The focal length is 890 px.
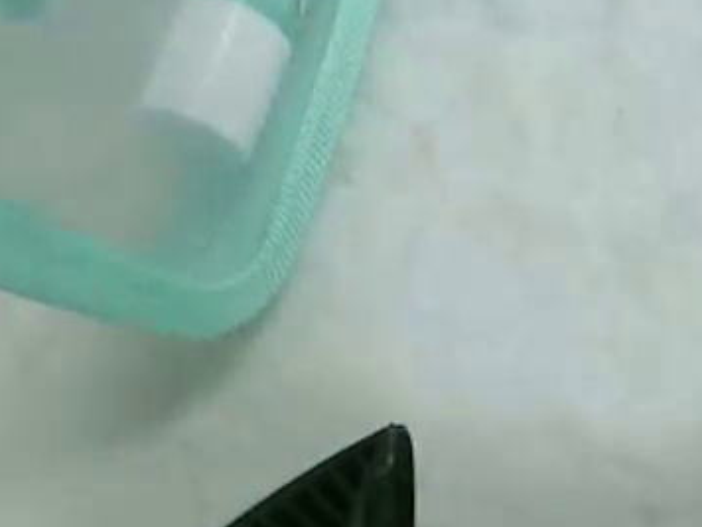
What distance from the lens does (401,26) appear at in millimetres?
186

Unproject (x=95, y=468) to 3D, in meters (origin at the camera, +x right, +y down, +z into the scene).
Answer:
(-0.049, 0.040, 0.179)

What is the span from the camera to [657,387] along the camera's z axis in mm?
150

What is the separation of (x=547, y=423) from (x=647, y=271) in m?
0.033

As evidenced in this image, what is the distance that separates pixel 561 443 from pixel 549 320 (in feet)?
0.074

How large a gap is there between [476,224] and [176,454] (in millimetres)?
73

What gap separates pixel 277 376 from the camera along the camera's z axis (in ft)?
0.566

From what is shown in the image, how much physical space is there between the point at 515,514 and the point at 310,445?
0.133 ft

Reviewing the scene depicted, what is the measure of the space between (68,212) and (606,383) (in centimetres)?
11.5

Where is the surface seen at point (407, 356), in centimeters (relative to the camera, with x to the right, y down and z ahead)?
(1.0, 1.7, 16.6)

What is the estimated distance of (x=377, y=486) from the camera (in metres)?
0.115

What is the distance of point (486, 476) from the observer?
0.155 metres

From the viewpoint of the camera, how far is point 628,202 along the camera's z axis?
16.1cm

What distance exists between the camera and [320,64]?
0.171m

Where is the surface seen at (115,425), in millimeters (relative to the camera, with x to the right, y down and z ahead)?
(-46, 32, 180)

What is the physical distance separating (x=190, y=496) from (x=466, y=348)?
0.059 meters

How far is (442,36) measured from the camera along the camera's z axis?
0.598 ft

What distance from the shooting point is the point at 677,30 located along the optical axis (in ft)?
0.547
